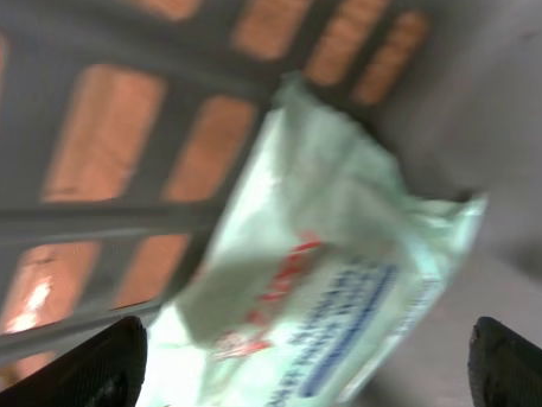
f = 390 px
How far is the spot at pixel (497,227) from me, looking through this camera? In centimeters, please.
11.3cm

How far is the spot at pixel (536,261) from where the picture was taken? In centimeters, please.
10.8cm

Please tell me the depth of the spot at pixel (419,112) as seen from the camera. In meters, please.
0.119m

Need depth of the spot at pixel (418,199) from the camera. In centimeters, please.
12.3cm

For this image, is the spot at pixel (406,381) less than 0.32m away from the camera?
yes

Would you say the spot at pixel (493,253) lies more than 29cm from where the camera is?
no

